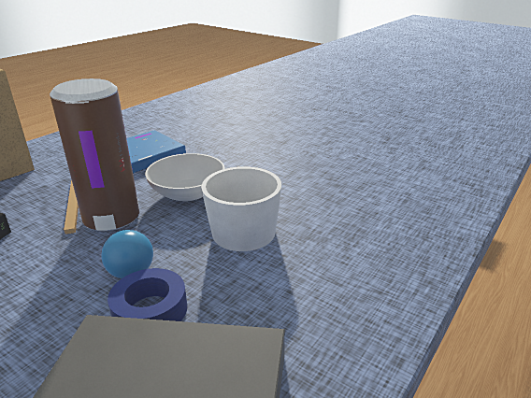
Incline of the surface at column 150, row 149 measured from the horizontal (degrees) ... 0
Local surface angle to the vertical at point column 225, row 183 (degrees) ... 6
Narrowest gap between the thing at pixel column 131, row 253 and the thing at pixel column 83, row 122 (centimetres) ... 4.7
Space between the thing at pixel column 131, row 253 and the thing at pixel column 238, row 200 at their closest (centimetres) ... 5.5
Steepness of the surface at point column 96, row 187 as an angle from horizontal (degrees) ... 90
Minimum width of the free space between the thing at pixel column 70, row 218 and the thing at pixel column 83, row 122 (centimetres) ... 0.6
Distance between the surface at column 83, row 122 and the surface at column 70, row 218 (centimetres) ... 11.6
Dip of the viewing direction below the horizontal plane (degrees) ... 31
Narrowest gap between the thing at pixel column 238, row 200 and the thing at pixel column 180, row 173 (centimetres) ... 2.4
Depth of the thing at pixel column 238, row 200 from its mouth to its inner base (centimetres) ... 4.4
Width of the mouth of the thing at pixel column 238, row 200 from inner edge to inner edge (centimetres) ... 6.4
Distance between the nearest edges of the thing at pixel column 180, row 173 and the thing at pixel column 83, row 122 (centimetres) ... 1.6
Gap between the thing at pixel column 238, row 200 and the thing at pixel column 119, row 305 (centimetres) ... 6.2
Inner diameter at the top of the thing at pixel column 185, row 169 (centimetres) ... 7.8
